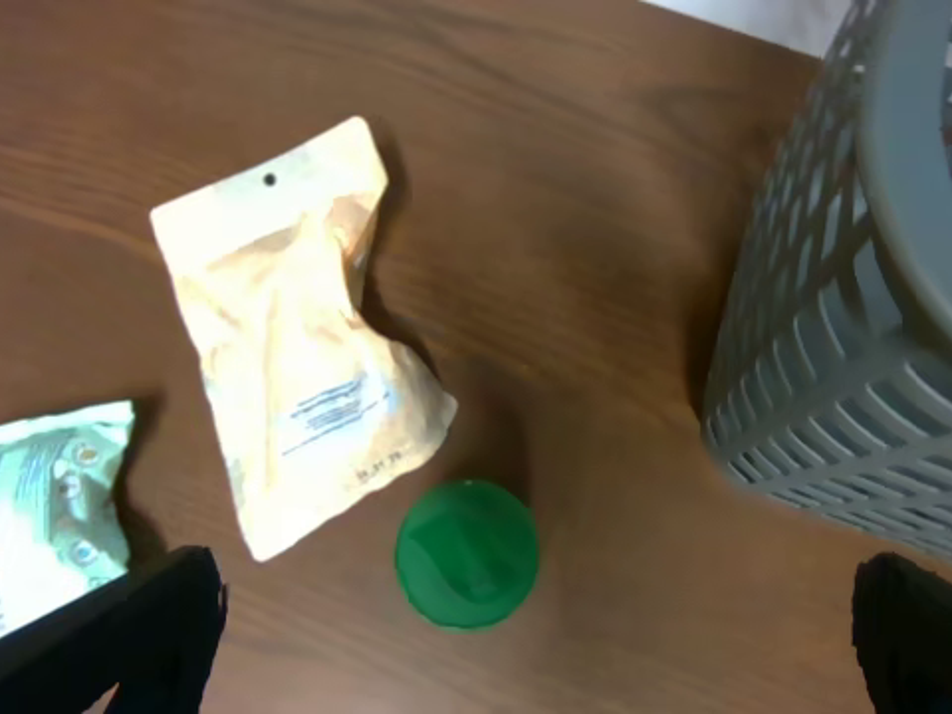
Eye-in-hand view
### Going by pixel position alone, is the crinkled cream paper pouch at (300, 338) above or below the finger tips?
Above

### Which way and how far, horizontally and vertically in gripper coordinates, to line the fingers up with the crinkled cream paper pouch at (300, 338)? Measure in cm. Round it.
13 centimetres to the left, 8 centimetres down

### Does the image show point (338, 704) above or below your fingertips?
Below

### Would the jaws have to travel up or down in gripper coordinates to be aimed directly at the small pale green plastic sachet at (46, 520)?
Down

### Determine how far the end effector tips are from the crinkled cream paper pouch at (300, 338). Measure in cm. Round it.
Roughly 30 centimetres

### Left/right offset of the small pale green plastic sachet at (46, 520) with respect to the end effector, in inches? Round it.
9 inches to the left

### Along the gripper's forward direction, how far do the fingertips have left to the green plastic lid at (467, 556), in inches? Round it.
Roughly 6 inches

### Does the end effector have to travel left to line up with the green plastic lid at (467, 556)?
Yes

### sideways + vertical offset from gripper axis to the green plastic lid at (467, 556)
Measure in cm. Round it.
3 centimetres to the left, 13 centimetres down

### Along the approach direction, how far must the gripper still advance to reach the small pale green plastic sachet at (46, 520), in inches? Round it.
Roughly 6 inches

